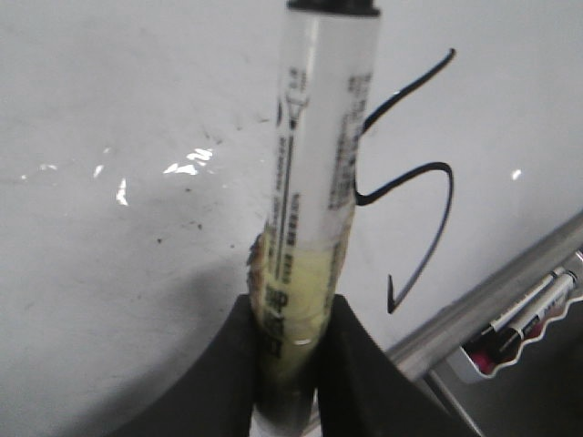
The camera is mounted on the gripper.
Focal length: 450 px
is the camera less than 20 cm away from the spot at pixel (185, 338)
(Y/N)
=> Y.
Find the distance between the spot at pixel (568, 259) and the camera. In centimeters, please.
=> About 26.9 cm.
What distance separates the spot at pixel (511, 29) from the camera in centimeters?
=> About 23.0 cm.
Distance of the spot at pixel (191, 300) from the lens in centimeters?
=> About 14.7 cm.
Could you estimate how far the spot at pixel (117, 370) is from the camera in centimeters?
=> About 13.6 cm.
